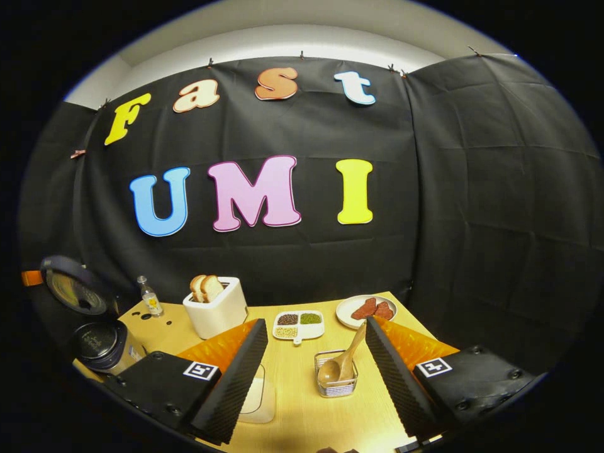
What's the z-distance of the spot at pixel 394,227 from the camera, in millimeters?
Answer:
Around 898mm.
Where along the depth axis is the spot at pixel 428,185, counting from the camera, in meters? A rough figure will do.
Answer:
I'd say 0.87m.
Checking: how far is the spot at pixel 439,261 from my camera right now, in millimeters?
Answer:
The spot at pixel 439,261 sits about 799mm away.
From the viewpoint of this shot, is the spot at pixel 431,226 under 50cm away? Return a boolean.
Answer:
false
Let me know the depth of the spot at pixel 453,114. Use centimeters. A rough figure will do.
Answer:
Roughly 68cm from the viewpoint.
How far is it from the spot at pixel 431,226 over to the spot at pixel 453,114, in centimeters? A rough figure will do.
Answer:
The distance is about 74cm.
